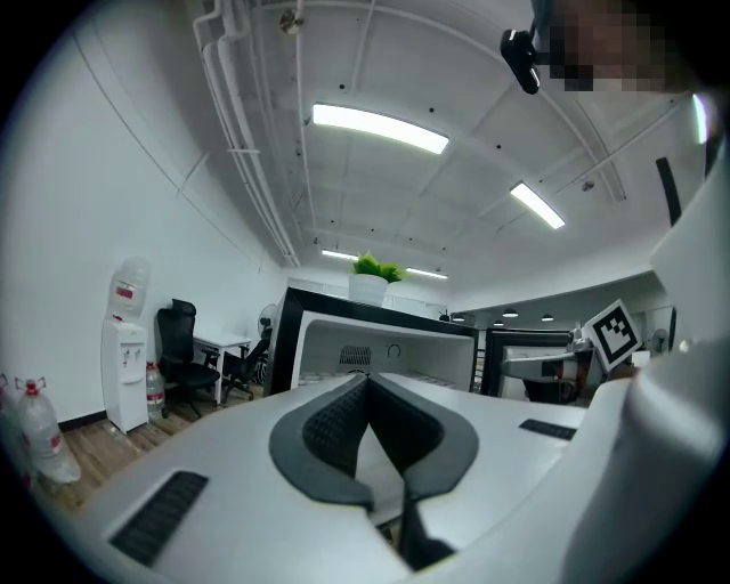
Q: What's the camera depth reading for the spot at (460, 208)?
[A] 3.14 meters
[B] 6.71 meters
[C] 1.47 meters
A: [A] 3.14 meters
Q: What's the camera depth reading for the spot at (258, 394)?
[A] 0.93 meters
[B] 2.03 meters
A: [B] 2.03 meters
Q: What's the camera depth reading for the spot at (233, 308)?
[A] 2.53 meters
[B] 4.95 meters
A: [A] 2.53 meters
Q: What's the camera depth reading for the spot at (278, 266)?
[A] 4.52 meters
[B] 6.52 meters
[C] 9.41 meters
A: [A] 4.52 meters
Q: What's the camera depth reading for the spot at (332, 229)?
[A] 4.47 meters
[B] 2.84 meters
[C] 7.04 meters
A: [A] 4.47 meters
